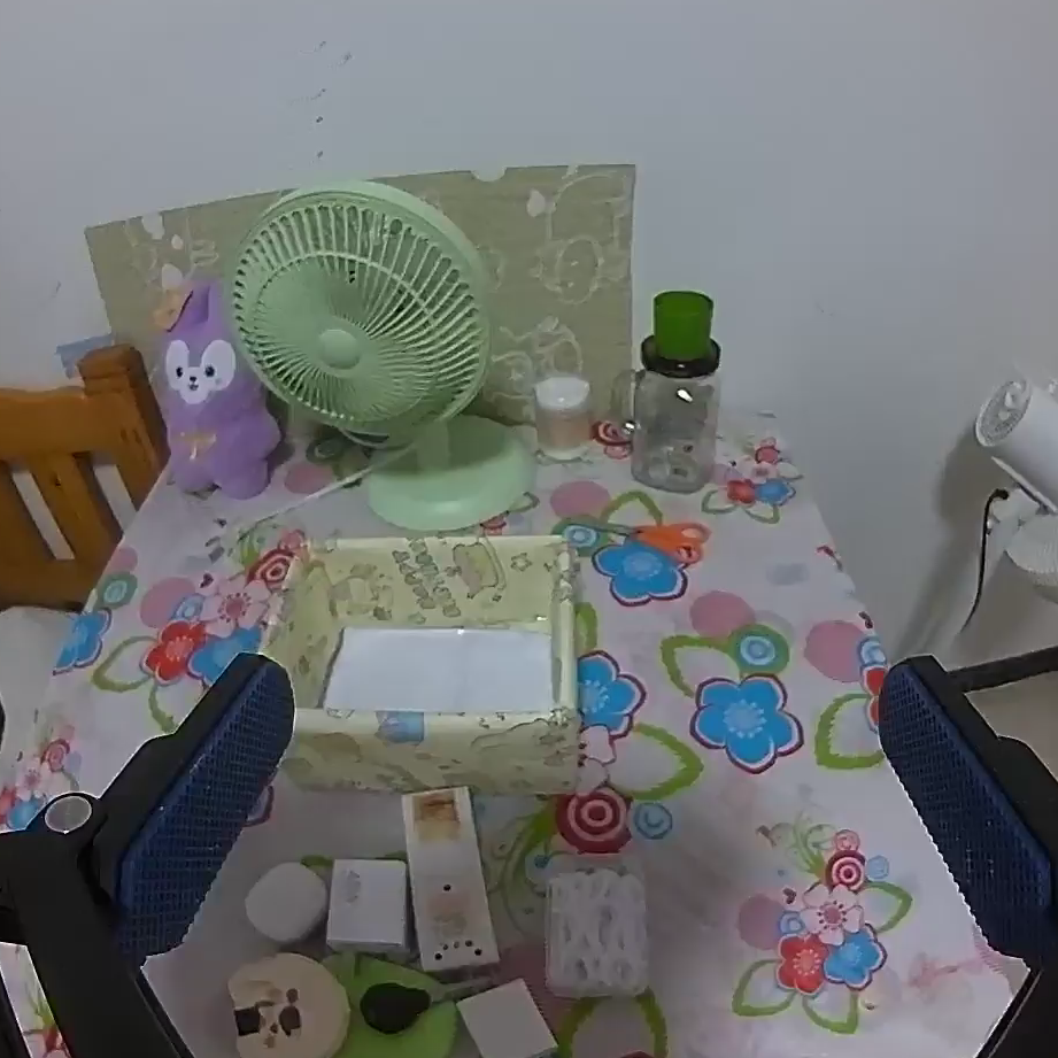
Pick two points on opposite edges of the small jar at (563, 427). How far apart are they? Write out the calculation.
Real span ≈ 8.8 cm
Endpoints: (562, 375), (565, 460)
Span in pixels = √((565 − 562)² + (460 − 375)²) = 85 px
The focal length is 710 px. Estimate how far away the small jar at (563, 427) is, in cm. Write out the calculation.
Distance from the camera = focal length × real span ÷ span in pixels = 710 × 8.8 ÷ 85 = 73.5 cm
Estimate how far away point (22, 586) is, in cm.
83.8
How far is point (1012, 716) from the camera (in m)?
1.21
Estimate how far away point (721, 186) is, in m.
0.66
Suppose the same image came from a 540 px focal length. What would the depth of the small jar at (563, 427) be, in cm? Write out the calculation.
Distance from the camera = focal length × real span ÷ span in pixels = 540 × 8.8 ÷ 85 = 55.9 cm
